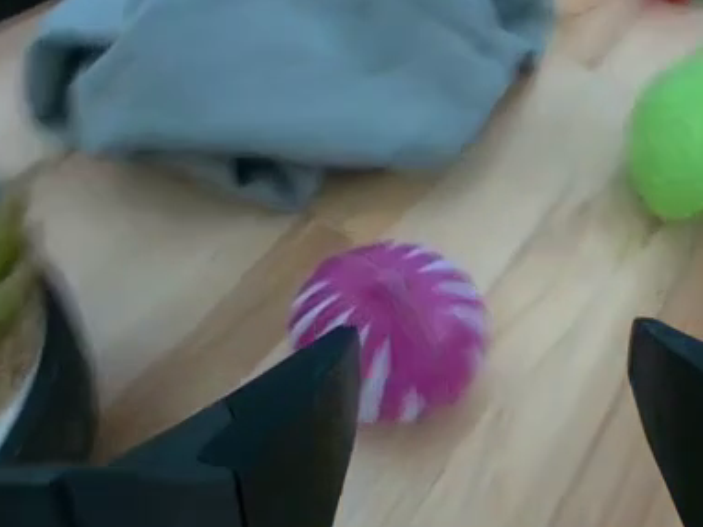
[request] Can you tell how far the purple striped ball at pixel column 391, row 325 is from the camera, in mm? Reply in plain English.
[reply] The estimated depth of the purple striped ball at pixel column 391, row 325 from the camera is 152 mm.
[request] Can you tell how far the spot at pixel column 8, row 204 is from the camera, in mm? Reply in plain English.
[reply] The estimated depth of the spot at pixel column 8, row 204 from the camera is 136 mm.
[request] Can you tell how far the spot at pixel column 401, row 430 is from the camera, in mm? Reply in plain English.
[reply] The estimated depth of the spot at pixel column 401, row 430 from the camera is 178 mm.
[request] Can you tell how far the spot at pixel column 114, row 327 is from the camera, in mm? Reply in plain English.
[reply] The estimated depth of the spot at pixel column 114, row 327 from the camera is 204 mm.
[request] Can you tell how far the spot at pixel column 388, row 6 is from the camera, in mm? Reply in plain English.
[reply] The estimated depth of the spot at pixel column 388, row 6 from the camera is 222 mm.
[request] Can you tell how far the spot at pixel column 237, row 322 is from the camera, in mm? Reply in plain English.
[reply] The estimated depth of the spot at pixel column 237, row 322 from the camera is 202 mm.
